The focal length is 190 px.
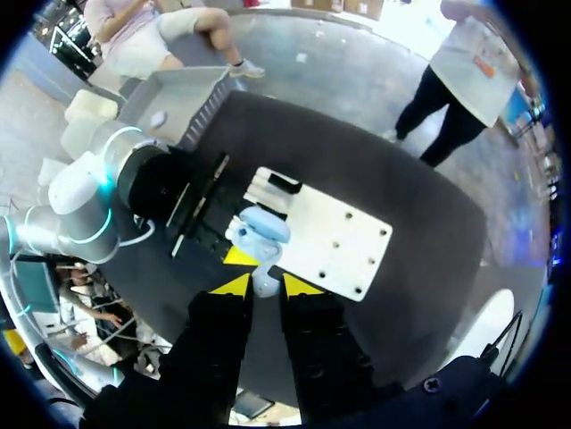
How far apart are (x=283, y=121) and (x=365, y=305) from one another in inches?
16.67

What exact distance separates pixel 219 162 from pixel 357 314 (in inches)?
14.04

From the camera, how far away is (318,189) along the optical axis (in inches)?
14.01

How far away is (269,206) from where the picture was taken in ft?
1.175

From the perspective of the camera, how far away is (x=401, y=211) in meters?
0.326

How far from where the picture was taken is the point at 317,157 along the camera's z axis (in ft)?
1.208

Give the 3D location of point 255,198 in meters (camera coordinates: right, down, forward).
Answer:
(-0.036, -0.019, 0.364)

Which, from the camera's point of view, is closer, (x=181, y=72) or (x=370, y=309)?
(x=370, y=309)

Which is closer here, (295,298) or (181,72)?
(295,298)

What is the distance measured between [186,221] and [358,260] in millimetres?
292

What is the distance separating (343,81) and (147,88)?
1.428 m

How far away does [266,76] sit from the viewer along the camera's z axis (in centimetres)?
131.2

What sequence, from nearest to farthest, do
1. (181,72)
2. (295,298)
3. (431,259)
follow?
1. (295,298)
2. (431,259)
3. (181,72)

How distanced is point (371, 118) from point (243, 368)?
1.532 metres

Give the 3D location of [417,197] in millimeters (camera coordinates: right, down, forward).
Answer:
(309, -23, 324)

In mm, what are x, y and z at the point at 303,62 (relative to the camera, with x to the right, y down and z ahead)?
(264, -1318, 1309)

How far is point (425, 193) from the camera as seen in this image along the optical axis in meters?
0.322

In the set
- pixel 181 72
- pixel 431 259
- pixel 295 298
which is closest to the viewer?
pixel 295 298

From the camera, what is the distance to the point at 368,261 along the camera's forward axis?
31.3 centimetres

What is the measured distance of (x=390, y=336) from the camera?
0.279 m

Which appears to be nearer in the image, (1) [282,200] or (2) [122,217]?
(1) [282,200]

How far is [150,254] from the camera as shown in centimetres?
37.8

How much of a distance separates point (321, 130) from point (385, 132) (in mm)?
1075
